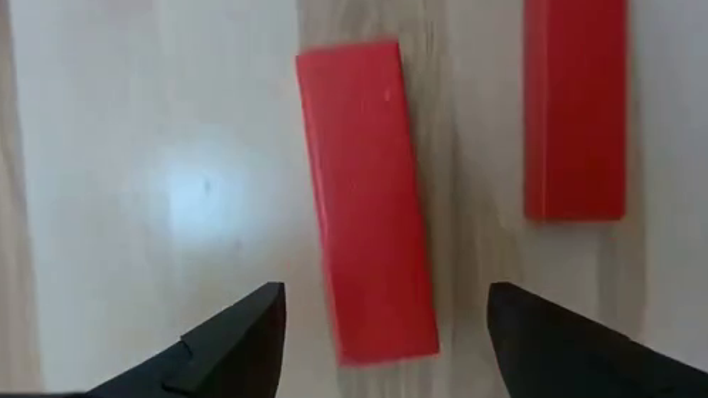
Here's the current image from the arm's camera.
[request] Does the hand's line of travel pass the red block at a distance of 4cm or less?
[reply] Yes.
